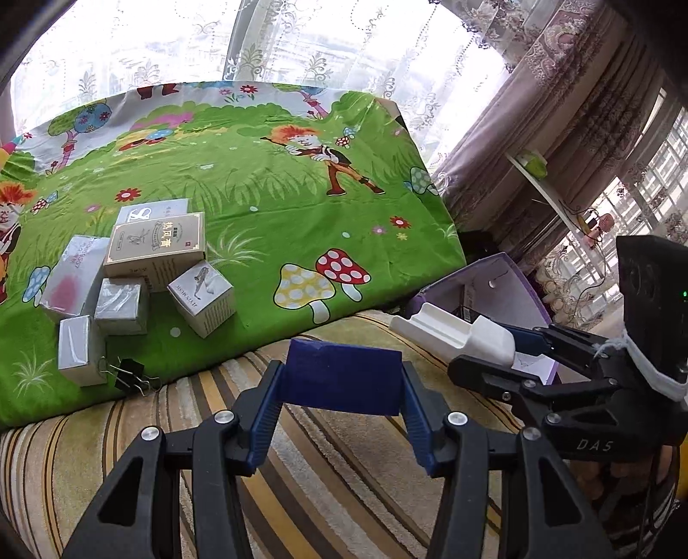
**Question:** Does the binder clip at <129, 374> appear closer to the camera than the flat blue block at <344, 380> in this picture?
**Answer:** no

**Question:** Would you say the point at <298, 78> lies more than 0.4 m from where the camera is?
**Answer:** yes

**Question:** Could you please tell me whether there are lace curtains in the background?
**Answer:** Yes, there are sheer white lace curtains at the back.

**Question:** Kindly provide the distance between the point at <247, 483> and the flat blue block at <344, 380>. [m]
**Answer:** approximately 0.074 m

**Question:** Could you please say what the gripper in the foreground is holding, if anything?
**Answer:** The gripper is holding a dark blue rectangular block between its jaws.

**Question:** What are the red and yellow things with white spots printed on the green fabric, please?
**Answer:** Cartoon mushrooms.

